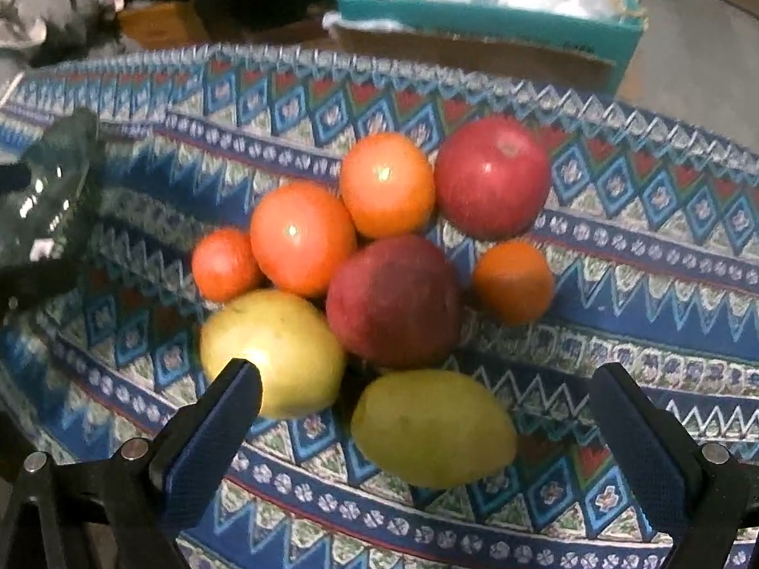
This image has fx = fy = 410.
The estimated width of the bright red apple is seven centimetres.
In this image, the depth of the patterned tablecloth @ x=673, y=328 is roughly twenty-three centimetres.
The bright red apple is at a depth of twenty-one centimetres.
